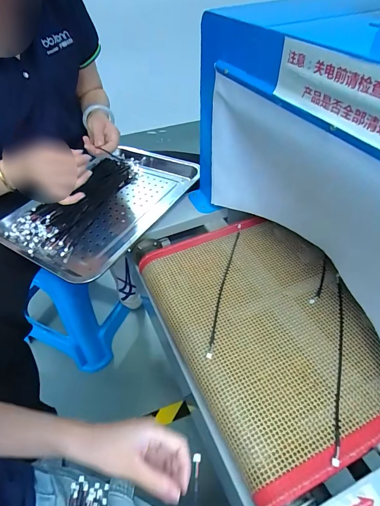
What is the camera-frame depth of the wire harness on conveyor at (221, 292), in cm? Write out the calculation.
Edges: (237, 225), (206, 358)
Real size across the view ~ 22.7 cm
Size in the image = sqrt((237 - 206)**2 + (358 - 225)**2) = 137 px
Focal length ~ 320 px
Depth = focal length * real size / size in the image = 320 * 22.7 / 137 = 53.0 cm
